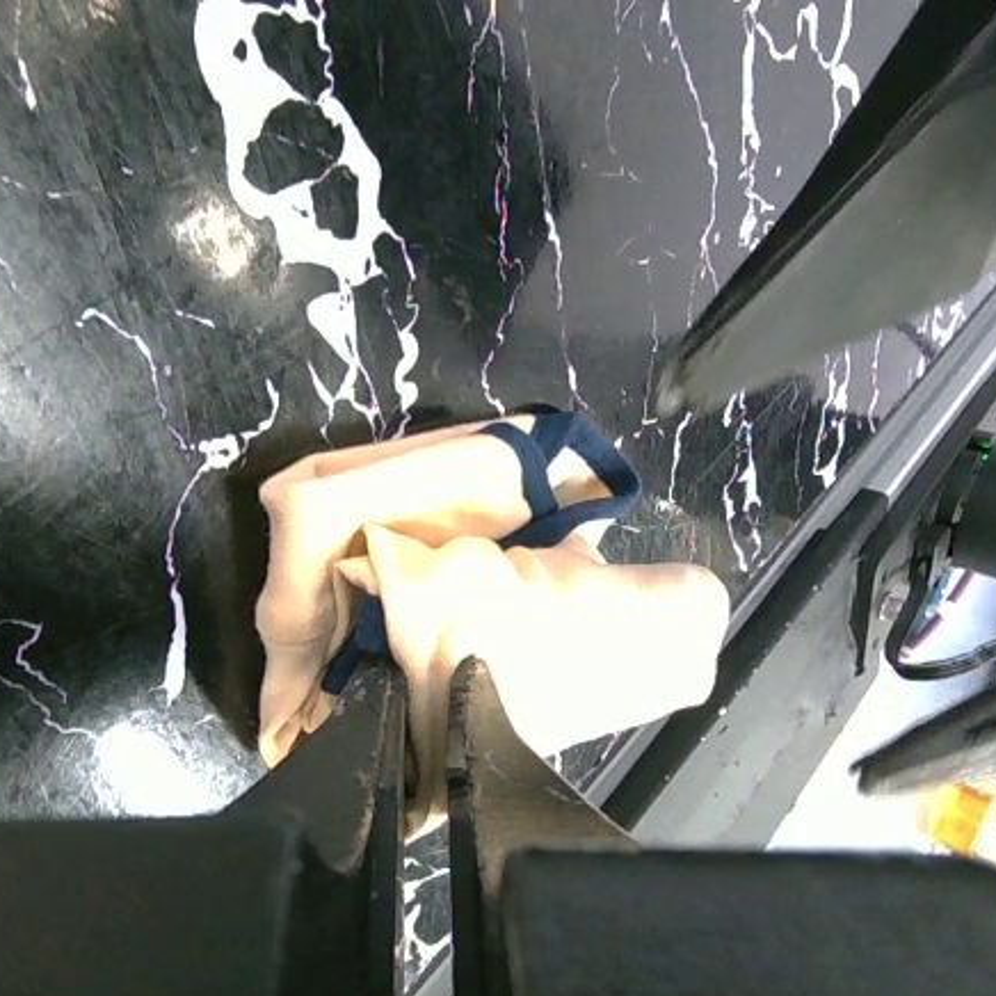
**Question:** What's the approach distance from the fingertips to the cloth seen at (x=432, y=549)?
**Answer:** 8 millimeters

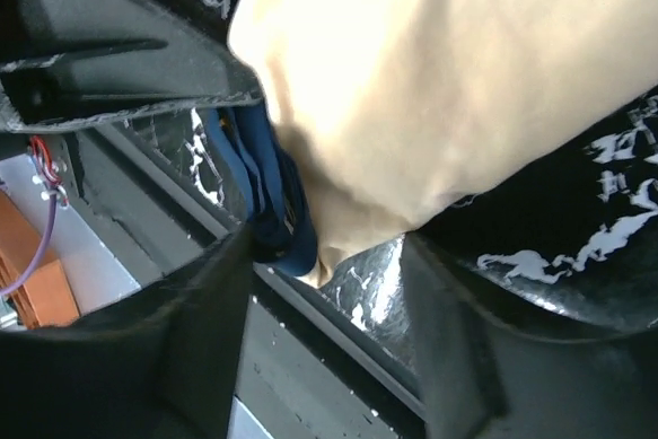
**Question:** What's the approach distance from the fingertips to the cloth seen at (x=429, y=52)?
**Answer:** 10 millimeters

